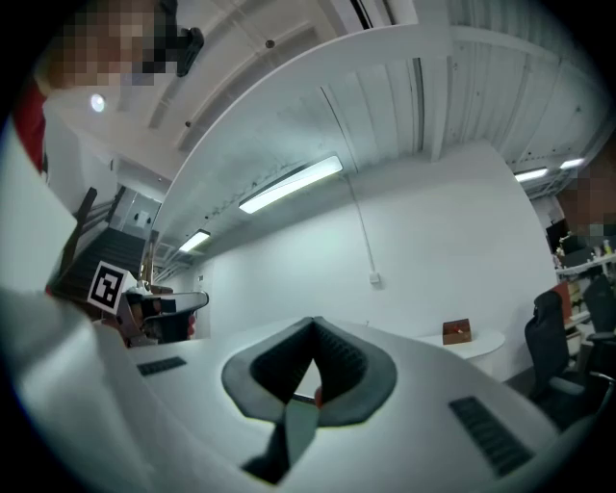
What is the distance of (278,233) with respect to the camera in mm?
2031

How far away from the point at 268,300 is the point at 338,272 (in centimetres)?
100.2

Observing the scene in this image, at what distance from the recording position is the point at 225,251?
2.63 meters

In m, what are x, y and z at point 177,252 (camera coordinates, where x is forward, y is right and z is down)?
(2.701, -3.167, 0.180)

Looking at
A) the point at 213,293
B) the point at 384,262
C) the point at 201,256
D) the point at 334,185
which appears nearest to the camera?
the point at 384,262

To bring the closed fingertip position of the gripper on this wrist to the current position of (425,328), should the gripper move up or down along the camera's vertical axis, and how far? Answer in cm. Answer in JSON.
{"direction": "down", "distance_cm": 65.1}

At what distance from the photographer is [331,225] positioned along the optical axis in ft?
5.44

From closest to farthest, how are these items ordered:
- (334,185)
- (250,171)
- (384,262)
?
(384,262), (250,171), (334,185)

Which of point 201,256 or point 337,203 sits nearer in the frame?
point 337,203

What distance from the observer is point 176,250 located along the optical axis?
256.5cm

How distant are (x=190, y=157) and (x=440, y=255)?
8.612 feet

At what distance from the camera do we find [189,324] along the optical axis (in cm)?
19.0

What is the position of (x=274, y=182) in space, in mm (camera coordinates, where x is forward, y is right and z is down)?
(1313, -359, -604)

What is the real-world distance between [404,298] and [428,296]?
0.696 ft

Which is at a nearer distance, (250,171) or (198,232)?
(250,171)

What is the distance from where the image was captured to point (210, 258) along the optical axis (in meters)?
2.92

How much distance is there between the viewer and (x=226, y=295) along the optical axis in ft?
7.33

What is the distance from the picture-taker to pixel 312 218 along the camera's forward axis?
5.995ft

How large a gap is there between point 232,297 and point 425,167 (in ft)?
10.69

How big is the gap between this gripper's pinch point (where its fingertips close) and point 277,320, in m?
1.79

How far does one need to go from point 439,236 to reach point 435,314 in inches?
27.28

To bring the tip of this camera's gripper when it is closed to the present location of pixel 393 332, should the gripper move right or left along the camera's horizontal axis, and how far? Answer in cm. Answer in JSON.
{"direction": "right", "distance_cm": 71.3}

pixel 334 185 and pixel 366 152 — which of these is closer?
pixel 366 152

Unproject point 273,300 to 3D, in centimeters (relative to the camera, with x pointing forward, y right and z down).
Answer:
(173.0, -48.1, 70.3)

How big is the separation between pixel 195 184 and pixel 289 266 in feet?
5.30

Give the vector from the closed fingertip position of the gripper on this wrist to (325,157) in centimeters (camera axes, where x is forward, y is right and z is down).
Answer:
(98.0, 12.0, -77.5)

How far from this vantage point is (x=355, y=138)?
1260mm
